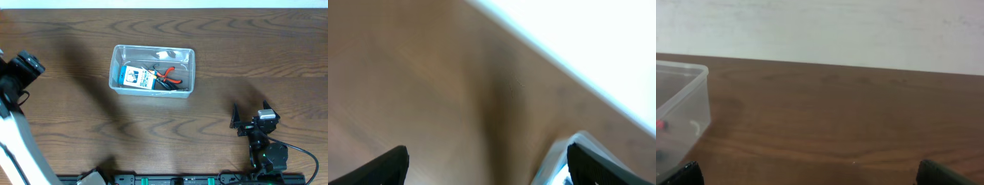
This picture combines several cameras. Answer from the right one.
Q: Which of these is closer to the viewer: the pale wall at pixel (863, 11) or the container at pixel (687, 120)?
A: container
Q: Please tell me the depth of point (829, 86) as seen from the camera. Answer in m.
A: 0.509
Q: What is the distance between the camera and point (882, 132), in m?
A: 0.385
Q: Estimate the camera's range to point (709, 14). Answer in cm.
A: 55.1
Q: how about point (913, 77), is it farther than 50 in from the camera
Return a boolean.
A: false
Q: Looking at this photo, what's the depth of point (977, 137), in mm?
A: 391
